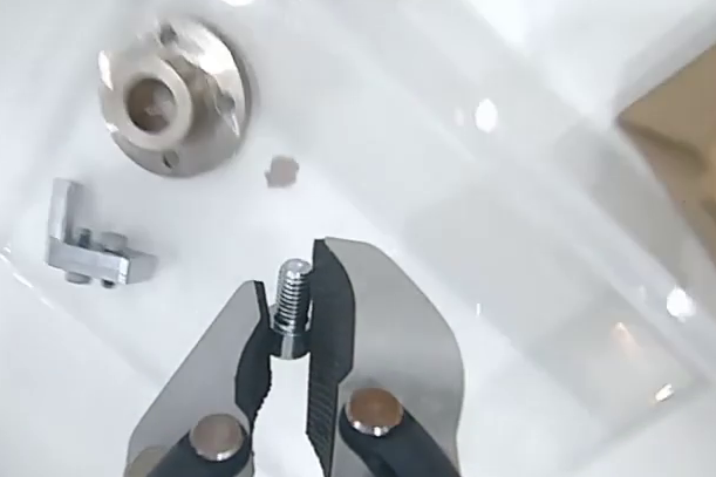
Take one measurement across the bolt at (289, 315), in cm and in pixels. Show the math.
True size ≈ 2.1 cm
Edge pixels: (288, 359), (291, 258)
Size in pixels = √((291 − 288)² + (359 − 258)²) = 101 px
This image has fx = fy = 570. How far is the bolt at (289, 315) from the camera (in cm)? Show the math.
Depth = focal length × true size ÷ size in pixels = 570 × 2.1 ÷ 101 = 11.9 cm
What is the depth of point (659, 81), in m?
0.179
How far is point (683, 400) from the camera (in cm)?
21.8
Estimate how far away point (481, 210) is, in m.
0.208
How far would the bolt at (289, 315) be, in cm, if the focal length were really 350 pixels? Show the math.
Depth = focal length × true size ÷ size in pixels = 350 × 2.1 ÷ 101 = 7.3 cm
